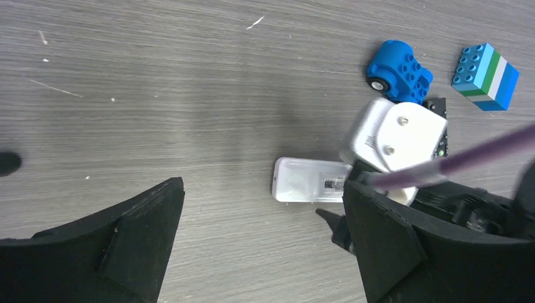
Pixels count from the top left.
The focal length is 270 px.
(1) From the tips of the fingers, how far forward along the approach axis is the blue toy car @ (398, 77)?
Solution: 19.6 cm.
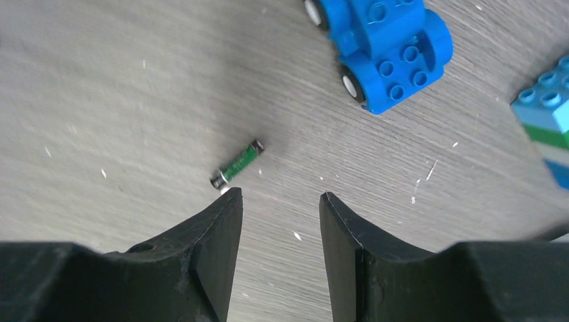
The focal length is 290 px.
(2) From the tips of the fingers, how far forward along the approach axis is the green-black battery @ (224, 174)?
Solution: 3.7 cm.
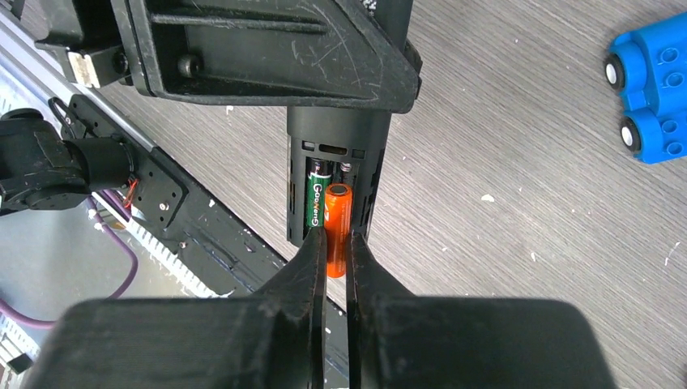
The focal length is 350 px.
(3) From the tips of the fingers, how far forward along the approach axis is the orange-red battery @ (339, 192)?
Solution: 0.6 cm.
